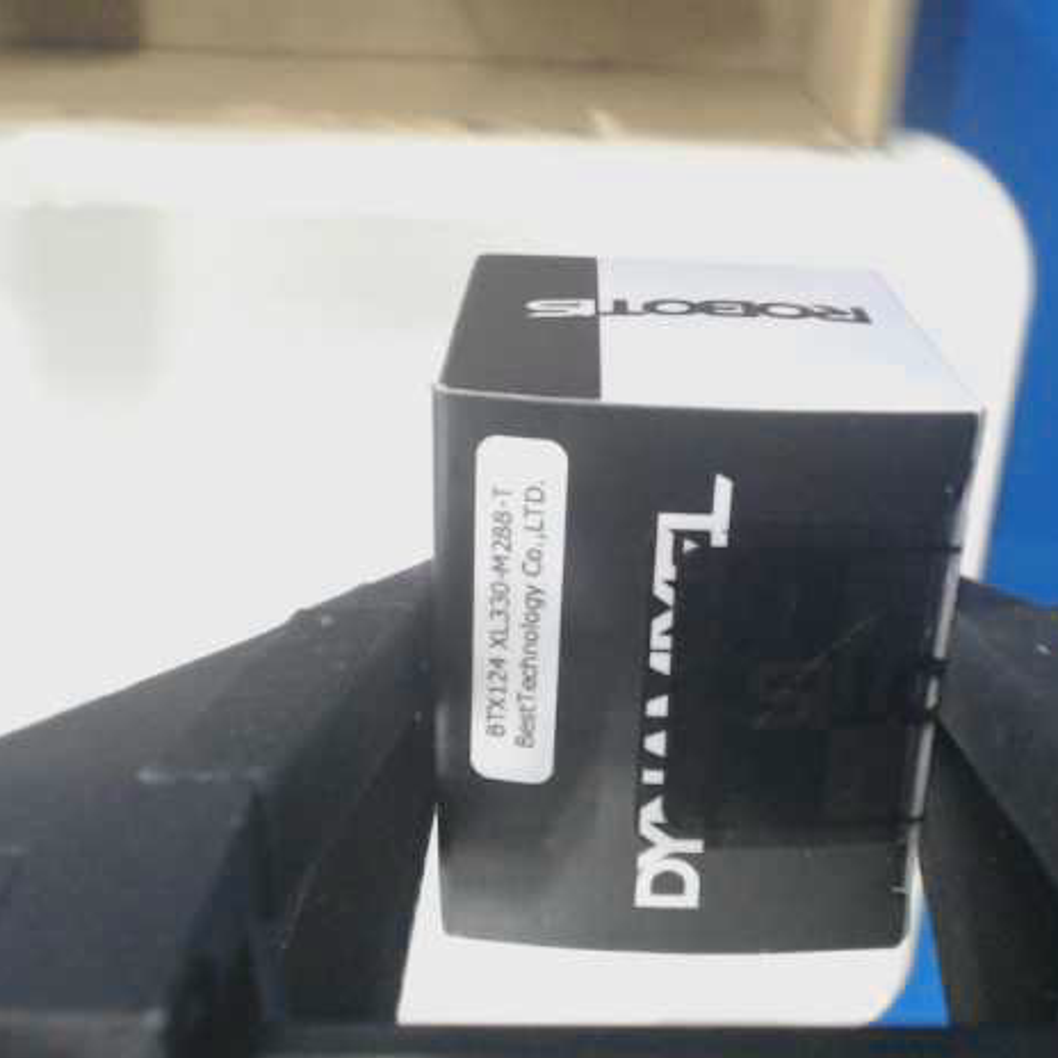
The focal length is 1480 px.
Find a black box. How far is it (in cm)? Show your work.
Pixel: (701, 466)
Edge pixels: (440, 595), (947, 621)
Span in pixels = sqrt((947 - 440)^2 + (621 - 595)^2) = 508 px
Real span ≈ 4.3 cm
Distance = focal length * real span / span in pixels = 1480 * 4.3 / 508 = 12.5 cm
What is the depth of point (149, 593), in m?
0.338
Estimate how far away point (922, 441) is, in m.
0.118
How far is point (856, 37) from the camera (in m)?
0.241
